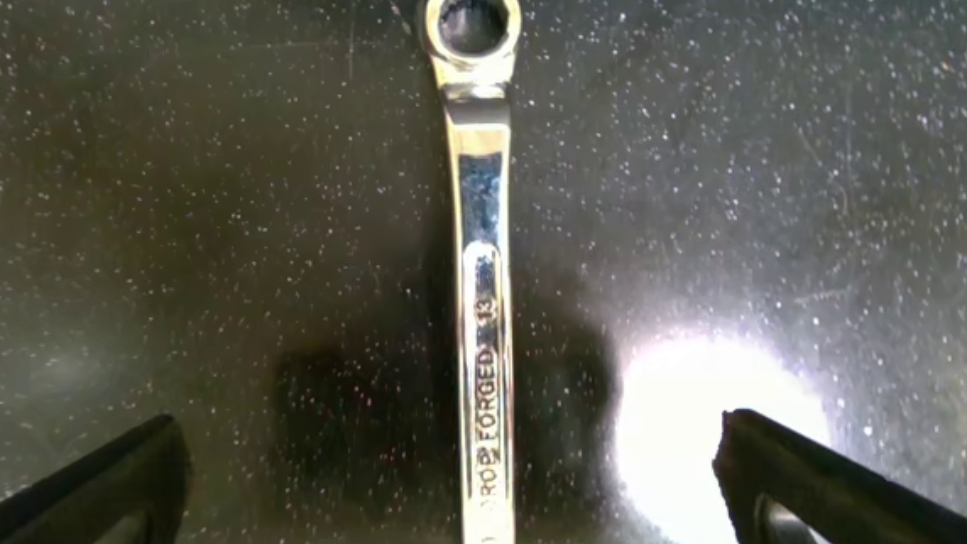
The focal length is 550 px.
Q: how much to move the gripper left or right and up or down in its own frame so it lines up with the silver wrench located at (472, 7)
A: right: 0.3 centimeters, up: 6.7 centimeters
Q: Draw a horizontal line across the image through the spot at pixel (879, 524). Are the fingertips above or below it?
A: above
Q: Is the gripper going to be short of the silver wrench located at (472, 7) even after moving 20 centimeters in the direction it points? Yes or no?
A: no
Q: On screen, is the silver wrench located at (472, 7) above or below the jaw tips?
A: above
